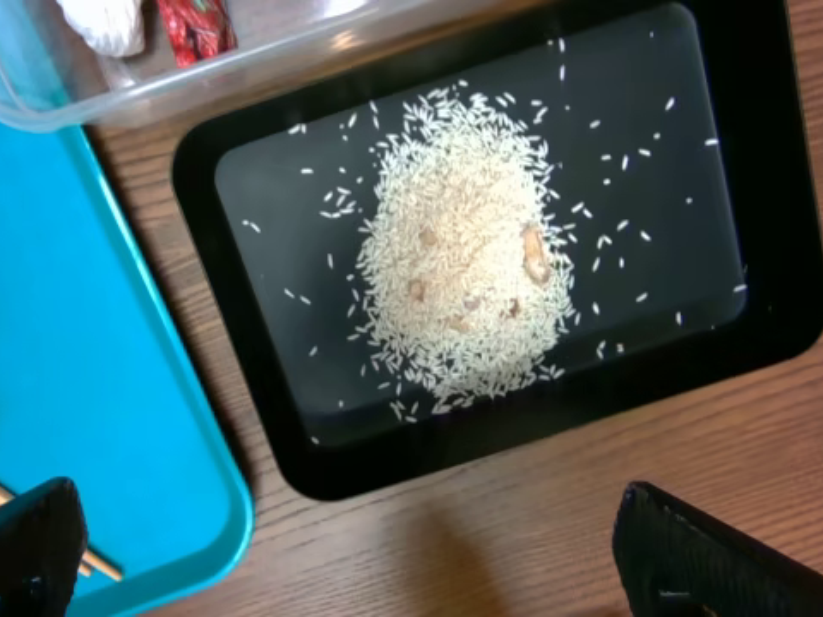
**Does the end effector need a leftward or rightward shift to align with the black tray at (731, 271)?**
Right

**How far ahead, along the approach direction, is the black tray at (731, 271) from the gripper fingers?**
Approx. 20.1 cm

